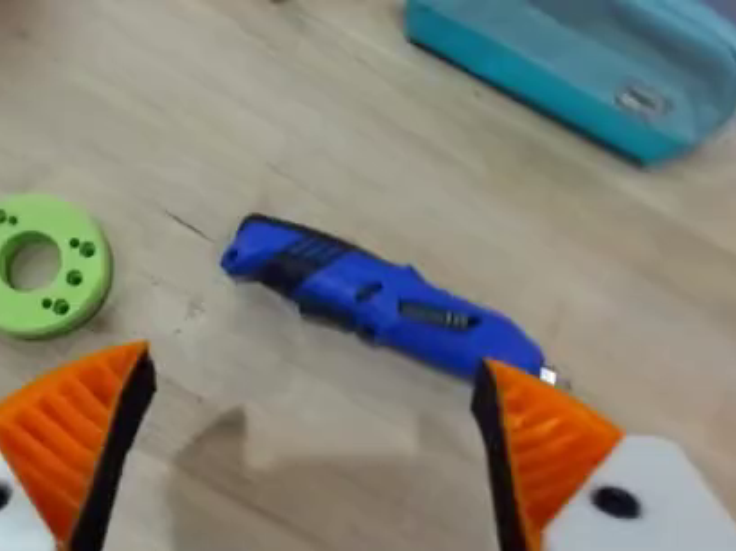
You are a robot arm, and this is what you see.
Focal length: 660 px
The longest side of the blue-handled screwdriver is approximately 20.6 centimetres.
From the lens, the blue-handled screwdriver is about 38.8 centimetres away.
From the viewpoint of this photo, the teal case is 43.7 centimetres away.
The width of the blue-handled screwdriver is 5.1 centimetres.
